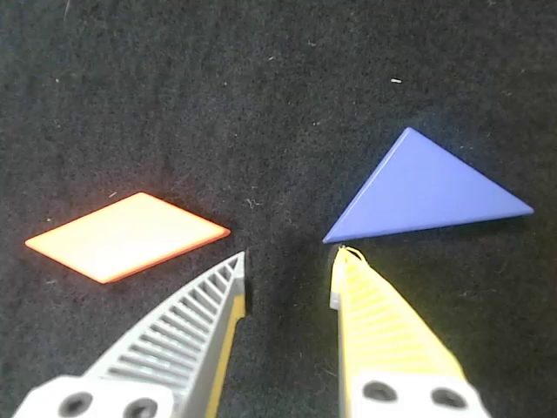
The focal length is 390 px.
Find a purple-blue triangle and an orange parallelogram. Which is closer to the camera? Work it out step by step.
Purple-blue triangle: pixel (426, 193), depth ≈ 12.9 cm
Orange parallelogram: pixel (126, 237), depth ≈ 15.2 cm
Comparison: 12.9 < 15.2
Closer: purple-blue triangle
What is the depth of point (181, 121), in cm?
15.7
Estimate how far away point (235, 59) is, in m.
0.155
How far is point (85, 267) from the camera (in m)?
0.152
